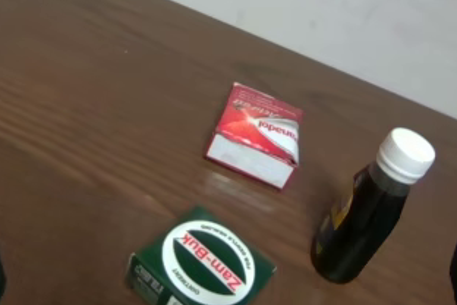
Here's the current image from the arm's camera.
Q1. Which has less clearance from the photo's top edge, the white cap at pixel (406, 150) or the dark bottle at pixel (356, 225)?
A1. the white cap

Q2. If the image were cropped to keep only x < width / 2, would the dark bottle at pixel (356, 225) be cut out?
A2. yes

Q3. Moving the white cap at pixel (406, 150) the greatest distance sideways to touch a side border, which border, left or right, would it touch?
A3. left

